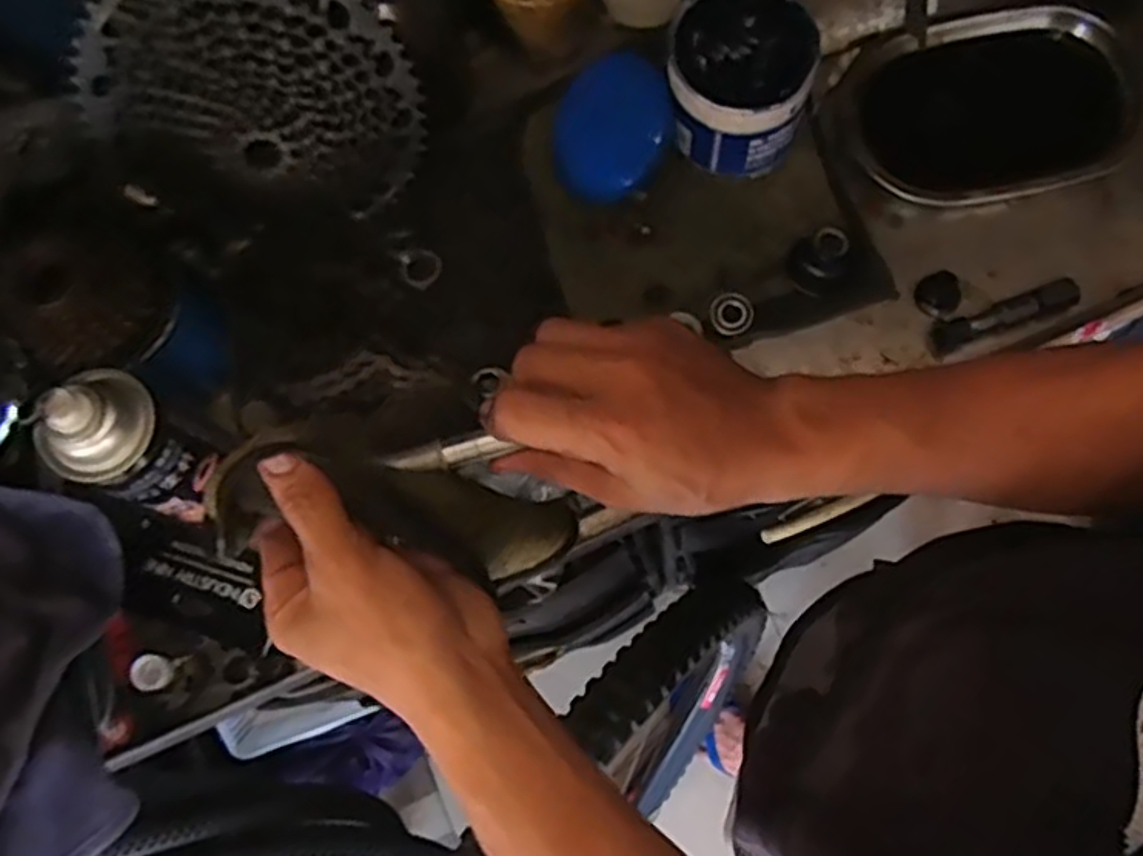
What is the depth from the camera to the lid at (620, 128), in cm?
64.1
